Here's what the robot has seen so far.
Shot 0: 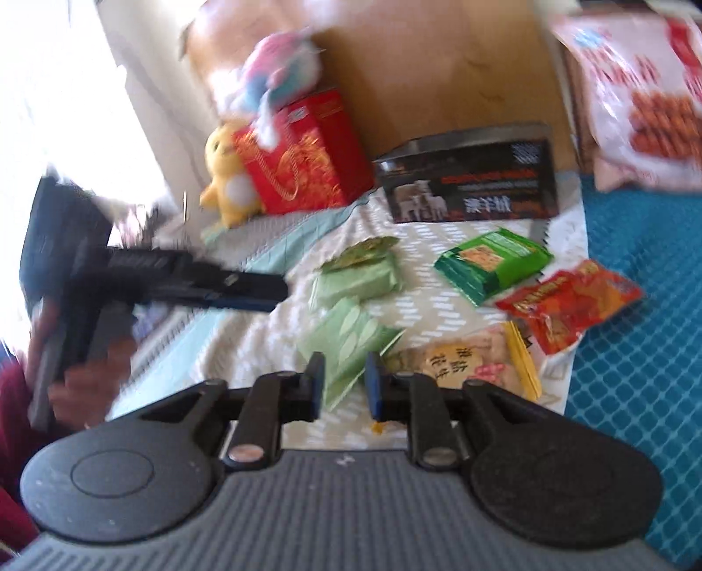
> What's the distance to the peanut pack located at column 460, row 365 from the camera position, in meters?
0.168
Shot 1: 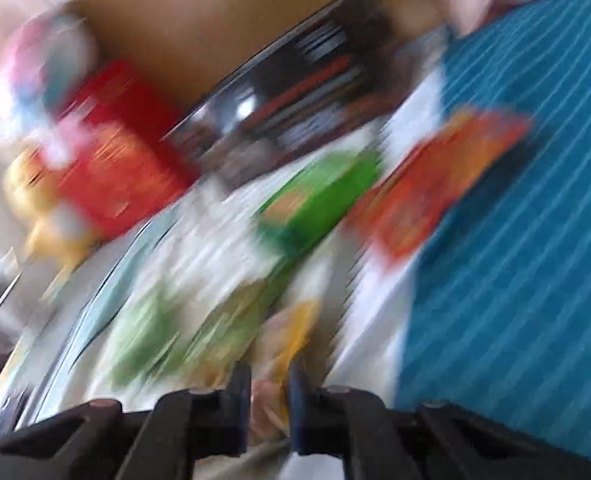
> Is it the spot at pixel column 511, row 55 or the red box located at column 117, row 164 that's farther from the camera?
red box located at column 117, row 164
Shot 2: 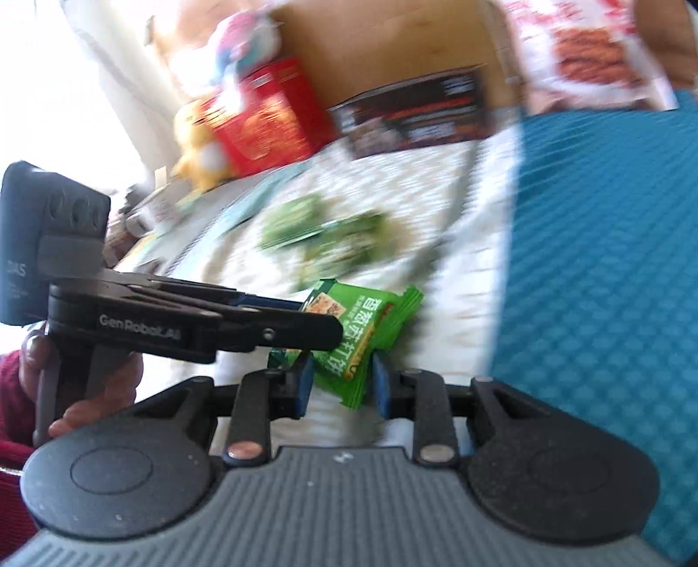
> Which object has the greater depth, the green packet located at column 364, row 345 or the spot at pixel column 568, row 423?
green packet located at column 364, row 345
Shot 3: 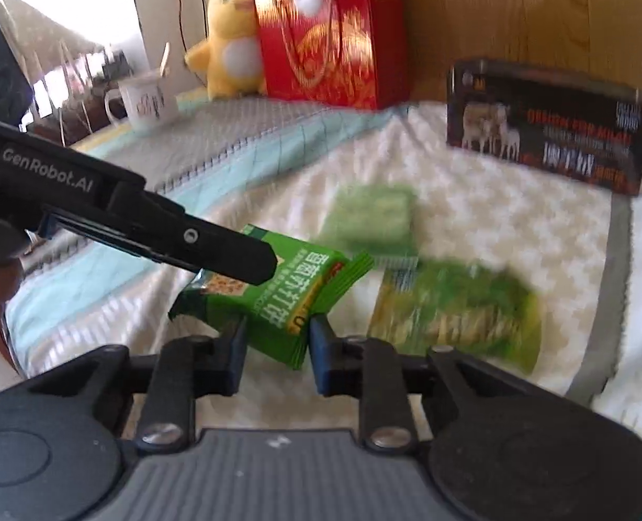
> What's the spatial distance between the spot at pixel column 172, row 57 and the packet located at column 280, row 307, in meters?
0.869
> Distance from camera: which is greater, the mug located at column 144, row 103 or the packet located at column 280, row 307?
mug
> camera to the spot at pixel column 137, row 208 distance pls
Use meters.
0.106
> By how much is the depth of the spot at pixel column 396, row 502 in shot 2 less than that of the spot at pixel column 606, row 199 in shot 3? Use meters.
0.211
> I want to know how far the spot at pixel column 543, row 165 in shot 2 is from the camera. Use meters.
0.216
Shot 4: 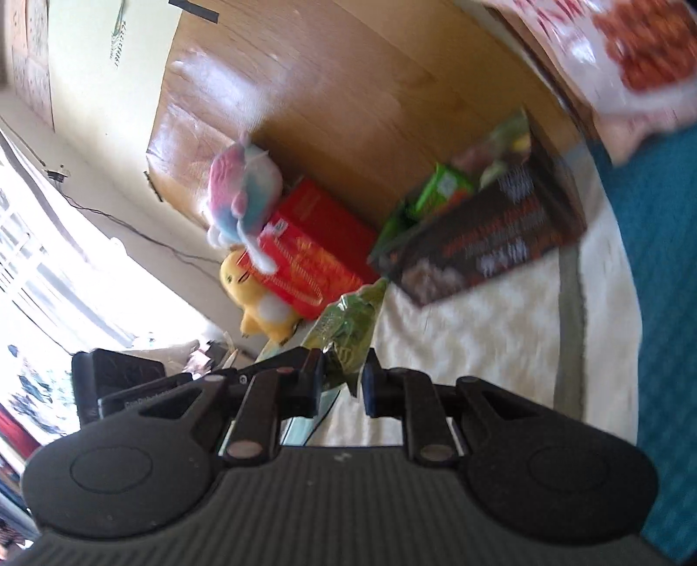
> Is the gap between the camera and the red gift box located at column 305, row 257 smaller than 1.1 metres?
yep
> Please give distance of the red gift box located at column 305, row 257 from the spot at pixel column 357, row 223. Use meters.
0.106
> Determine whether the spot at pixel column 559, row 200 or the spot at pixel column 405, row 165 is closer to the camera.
spot at pixel column 559, row 200
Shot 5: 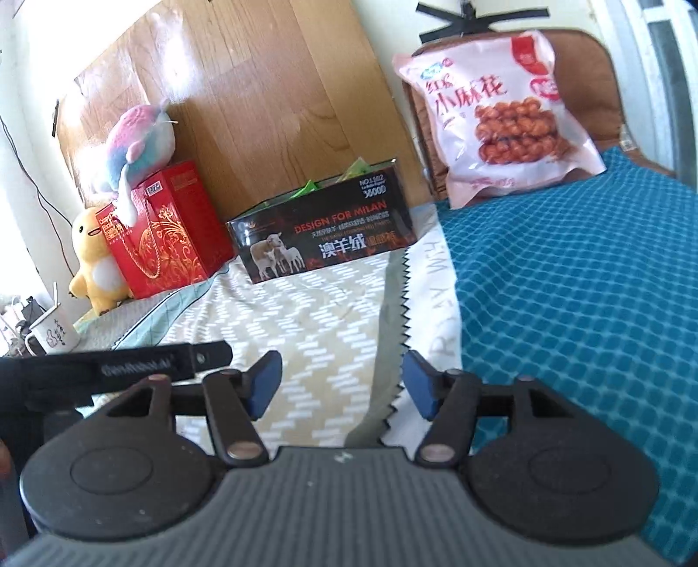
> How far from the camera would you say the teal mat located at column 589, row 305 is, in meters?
0.151
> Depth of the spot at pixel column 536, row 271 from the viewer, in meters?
0.201
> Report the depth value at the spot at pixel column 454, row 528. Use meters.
0.036
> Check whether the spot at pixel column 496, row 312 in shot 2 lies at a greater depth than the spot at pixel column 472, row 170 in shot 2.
nope
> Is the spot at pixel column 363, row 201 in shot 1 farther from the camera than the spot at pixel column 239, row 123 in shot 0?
nope
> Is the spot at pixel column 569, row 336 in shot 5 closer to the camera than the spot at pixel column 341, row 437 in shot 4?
yep
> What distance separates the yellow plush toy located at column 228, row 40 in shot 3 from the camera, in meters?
0.545
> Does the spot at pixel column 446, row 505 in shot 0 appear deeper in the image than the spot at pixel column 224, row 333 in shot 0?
nope
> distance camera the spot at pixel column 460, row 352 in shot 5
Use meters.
0.167
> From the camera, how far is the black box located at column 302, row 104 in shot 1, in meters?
0.328
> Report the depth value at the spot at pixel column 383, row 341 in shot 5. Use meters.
0.204
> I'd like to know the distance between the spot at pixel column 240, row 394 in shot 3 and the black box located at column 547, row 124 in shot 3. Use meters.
0.313
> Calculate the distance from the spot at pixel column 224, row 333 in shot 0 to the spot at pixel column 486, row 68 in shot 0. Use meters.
0.486
